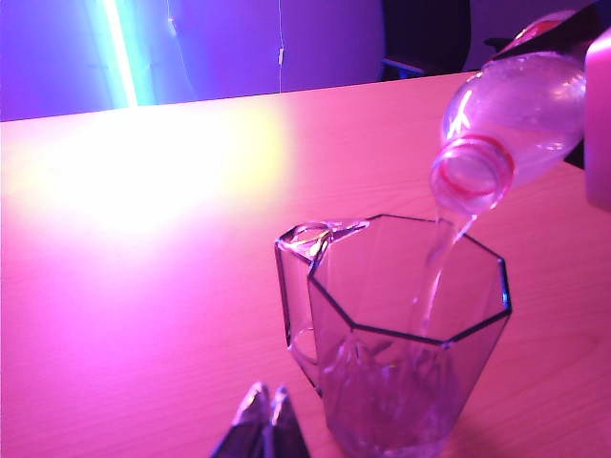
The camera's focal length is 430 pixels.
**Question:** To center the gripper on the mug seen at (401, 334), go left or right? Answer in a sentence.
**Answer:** In the photo, the mug seen at (401, 334) is found to the right of the gripper.

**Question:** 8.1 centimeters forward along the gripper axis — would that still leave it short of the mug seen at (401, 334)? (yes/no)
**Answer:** No.

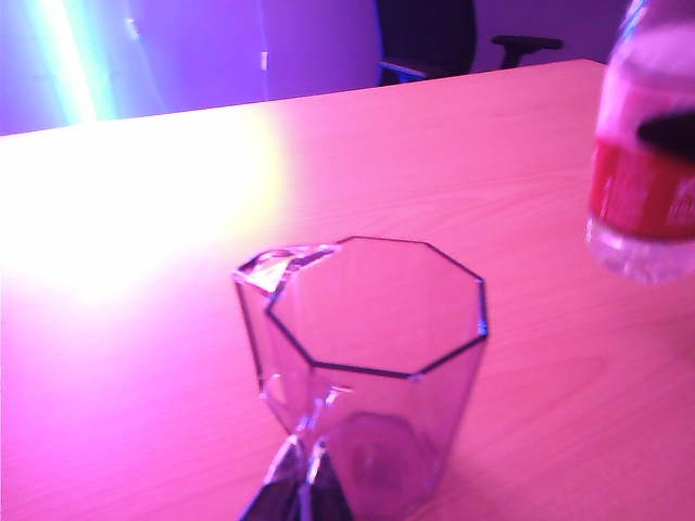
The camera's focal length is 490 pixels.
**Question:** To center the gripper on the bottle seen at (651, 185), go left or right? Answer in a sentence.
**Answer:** In the photo, the bottle seen at (651, 185) is found to the right of the gripper.

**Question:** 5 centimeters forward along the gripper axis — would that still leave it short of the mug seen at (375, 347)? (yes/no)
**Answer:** Yes.

